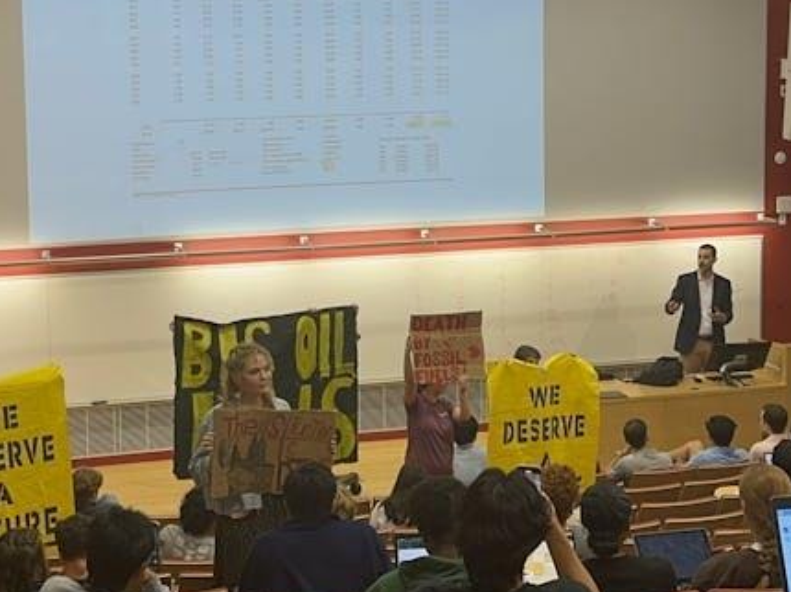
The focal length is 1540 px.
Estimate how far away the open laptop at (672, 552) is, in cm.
601.2
